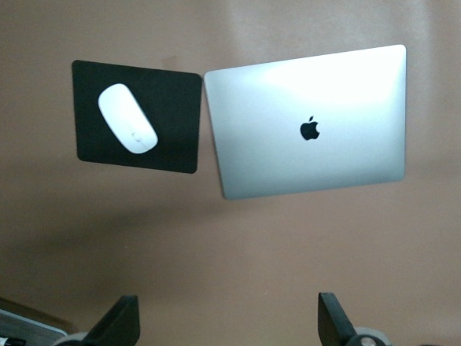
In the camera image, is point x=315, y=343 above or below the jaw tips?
below

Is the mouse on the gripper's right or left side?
left

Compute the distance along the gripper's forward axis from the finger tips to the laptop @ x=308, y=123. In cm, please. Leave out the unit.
33.1

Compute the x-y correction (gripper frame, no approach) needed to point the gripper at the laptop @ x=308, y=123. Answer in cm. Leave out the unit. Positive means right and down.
10.3, -13.2

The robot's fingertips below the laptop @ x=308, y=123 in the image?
yes

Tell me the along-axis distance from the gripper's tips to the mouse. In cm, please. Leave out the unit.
32.4

